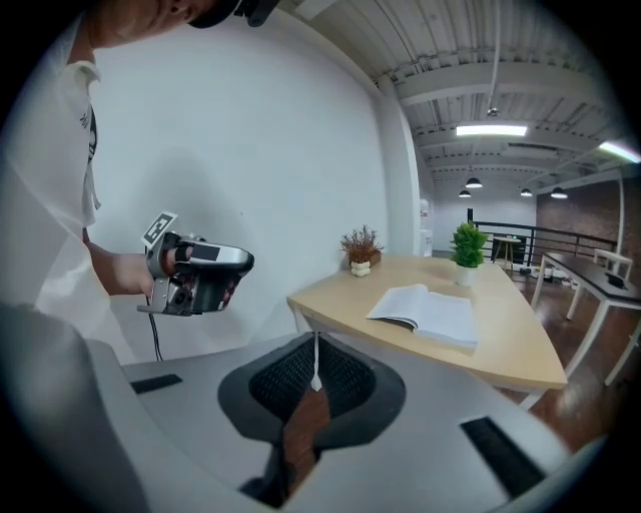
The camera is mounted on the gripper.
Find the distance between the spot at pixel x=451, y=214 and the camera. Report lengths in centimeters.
396.3

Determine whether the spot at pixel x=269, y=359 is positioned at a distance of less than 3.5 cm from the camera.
No.

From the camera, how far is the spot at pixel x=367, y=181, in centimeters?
116.4

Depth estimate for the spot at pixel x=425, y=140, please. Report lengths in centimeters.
241.2

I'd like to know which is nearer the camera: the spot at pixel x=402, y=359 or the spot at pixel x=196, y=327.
spot at pixel x=402, y=359

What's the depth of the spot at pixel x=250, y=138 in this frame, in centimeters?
48.6

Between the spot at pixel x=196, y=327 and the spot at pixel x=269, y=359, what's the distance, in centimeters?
56.7

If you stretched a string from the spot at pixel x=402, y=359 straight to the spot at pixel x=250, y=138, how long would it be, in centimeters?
91.5

